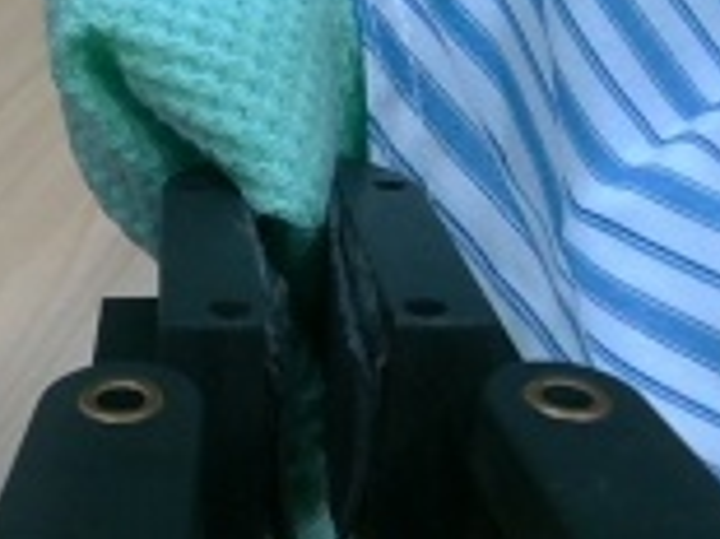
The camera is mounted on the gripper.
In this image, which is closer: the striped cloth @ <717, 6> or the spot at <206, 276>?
Closer: the spot at <206, 276>
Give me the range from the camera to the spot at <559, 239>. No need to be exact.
The spot at <559, 239> sits about 12 cm away.
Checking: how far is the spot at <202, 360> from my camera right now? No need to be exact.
8 cm.
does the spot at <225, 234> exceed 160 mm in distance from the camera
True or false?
false
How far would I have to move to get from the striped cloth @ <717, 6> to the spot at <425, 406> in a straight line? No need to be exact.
About 8 cm apart.
